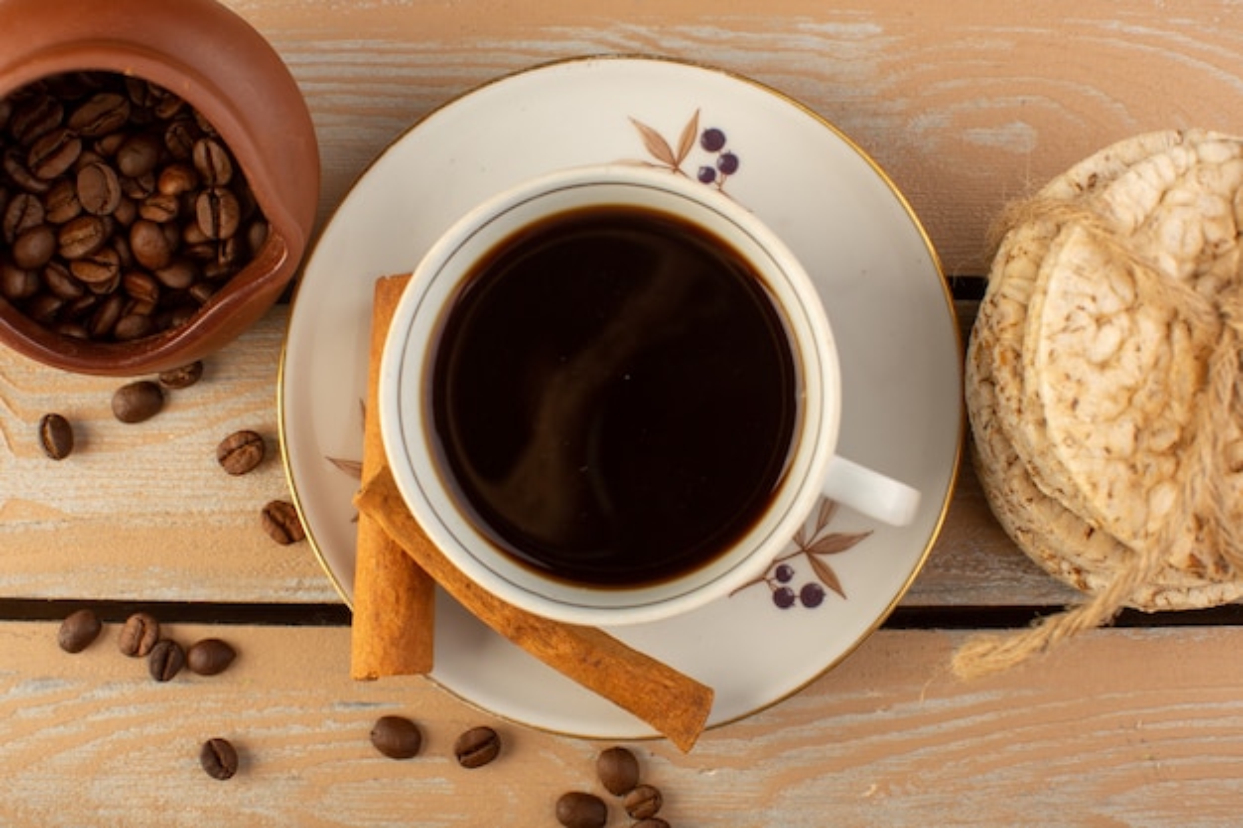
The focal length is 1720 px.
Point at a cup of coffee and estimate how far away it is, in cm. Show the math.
Location: (614, 396)
Endpoints: (396, 320), (916, 503)
Apparent size = sqrt((916 - 396)**2 + (503 - 320)**2) = 551 px
Real size ~ 11.4 cm
Depth = focal length * real size / apparent size = 1720 * 11.4 / 551 = 35.6 cm
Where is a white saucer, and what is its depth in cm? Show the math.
Location: (817, 231)
Endpoints: (364, 177), (936, 535)
Apparent size = sqrt((936 - 364)**2 + (535 - 177)**2) = 675 px
Real size ~ 14.5 cm
Depth = focal length * real size / apparent size = 1720 * 14.5 / 675 = 36.9 cm
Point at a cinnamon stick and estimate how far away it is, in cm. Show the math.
Location: (386, 560)
Endpoints: (378, 282), (390, 672)
Apparent size = sqrt((390 - 378)**2 + (672 - 282)**2) = 390 px
Real size ~ 8.1 cm
Depth = focal length * real size / apparent size = 1720 * 8.1 / 390 = 35.7 cm
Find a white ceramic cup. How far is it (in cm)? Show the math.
Location: (805, 443)
Endpoints: (388, 340), (916, 491)
Apparent size = sqrt((916 - 388)**2 + (491 - 340)**2) = 549 px
Real size ~ 10.8 cm
Depth = focal length * real size / apparent size = 1720 * 10.8 / 549 = 33.8 cm
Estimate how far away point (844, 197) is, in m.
0.369
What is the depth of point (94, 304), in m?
0.366
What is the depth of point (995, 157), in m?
0.400
